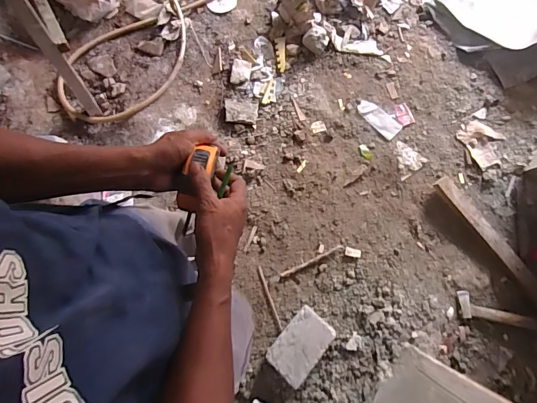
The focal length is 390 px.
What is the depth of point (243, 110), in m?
1.478
